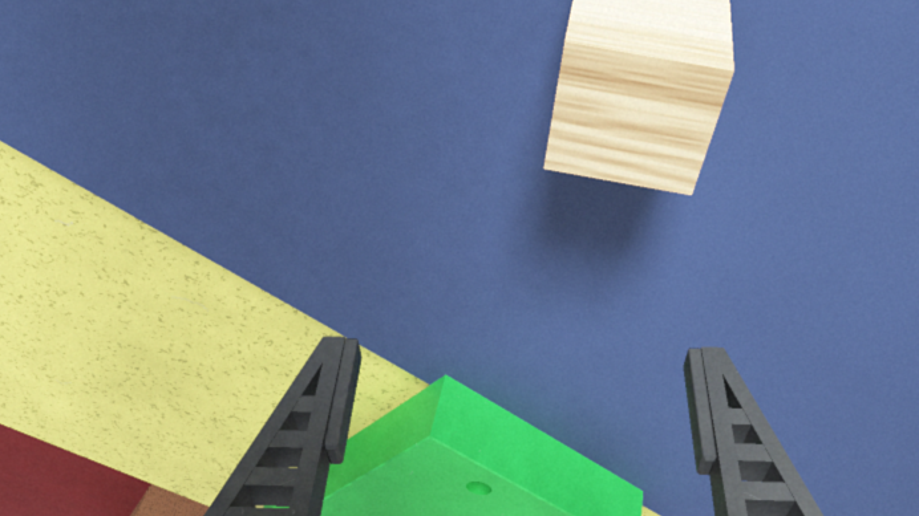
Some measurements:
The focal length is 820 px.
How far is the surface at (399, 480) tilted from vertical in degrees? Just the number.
90

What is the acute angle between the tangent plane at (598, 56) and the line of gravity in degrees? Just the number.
90

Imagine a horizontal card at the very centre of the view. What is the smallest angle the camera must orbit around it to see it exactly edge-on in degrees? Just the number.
42

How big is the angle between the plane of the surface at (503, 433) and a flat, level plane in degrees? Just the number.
90

